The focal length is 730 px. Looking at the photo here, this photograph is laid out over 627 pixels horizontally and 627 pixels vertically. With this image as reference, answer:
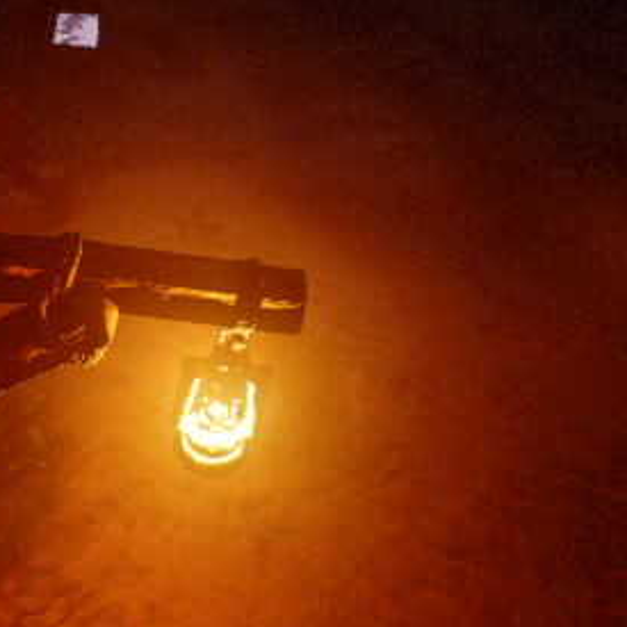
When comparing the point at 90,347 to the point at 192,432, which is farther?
the point at 192,432

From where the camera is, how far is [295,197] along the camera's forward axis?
769cm

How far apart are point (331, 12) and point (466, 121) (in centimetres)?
378

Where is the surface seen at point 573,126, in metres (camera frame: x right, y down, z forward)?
(3.83, -2.78, 10.47)

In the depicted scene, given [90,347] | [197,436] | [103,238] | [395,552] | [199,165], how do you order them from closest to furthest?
1. [90,347]
2. [197,436]
3. [395,552]
4. [103,238]
5. [199,165]

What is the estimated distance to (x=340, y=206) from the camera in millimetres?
7757

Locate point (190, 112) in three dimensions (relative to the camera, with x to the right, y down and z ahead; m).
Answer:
(-1.49, -2.43, 8.48)

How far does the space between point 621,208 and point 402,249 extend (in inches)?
131

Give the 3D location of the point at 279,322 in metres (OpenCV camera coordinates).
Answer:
(-0.09, 0.01, 1.99)

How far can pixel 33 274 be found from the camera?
1.85 m

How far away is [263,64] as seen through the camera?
389 inches

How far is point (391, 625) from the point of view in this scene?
15.6 feet

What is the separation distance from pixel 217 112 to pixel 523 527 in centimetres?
565

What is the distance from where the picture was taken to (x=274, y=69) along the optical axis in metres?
9.85

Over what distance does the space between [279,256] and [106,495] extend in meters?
2.81

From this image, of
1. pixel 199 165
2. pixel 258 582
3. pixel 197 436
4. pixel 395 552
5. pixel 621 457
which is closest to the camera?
pixel 197 436

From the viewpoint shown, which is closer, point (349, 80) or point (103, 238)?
point (103, 238)

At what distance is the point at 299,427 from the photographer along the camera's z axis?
18.1 feet

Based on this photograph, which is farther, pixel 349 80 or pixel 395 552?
pixel 349 80

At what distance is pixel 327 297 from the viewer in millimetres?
6643

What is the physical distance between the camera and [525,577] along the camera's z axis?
5156 mm

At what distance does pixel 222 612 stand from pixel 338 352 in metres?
2.24

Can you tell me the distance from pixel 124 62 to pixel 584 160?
6.32m
